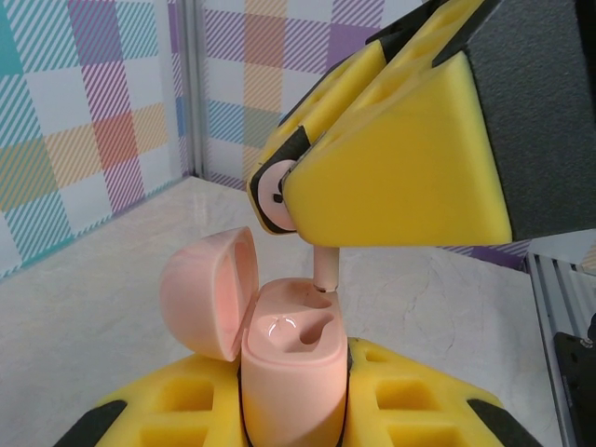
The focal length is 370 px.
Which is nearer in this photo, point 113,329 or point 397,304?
point 113,329

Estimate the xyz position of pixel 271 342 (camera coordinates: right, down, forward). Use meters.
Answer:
(-0.004, 0.023, 0.070)

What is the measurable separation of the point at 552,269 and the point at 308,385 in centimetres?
73.9

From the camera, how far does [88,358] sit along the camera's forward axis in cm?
41.6

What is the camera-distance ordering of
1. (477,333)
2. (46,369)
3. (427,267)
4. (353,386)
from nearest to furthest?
(353,386) → (46,369) → (477,333) → (427,267)

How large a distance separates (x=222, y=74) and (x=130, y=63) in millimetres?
191

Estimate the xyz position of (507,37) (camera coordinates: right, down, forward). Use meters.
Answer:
(0.036, -0.031, 0.060)

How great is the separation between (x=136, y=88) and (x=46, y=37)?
17.9 cm

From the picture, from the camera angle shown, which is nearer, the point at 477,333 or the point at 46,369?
the point at 46,369

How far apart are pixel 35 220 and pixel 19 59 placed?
230 mm

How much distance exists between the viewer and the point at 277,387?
0.062 meters

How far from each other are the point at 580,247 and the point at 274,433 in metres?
0.773

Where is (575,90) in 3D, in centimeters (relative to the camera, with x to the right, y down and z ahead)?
(5.3, -2.5, 6.8)

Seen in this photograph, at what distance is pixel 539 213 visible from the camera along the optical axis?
0.222ft

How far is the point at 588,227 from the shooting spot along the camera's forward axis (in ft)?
0.242

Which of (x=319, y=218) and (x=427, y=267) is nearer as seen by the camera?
(x=319, y=218)

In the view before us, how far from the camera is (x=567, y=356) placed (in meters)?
0.464

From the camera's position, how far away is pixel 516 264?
0.696 metres

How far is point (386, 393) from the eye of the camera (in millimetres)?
68

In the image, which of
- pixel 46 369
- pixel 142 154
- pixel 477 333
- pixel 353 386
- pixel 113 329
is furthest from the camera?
pixel 142 154

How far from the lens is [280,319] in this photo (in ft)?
0.250

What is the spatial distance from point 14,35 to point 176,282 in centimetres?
59.1

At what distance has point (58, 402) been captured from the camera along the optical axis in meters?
0.369
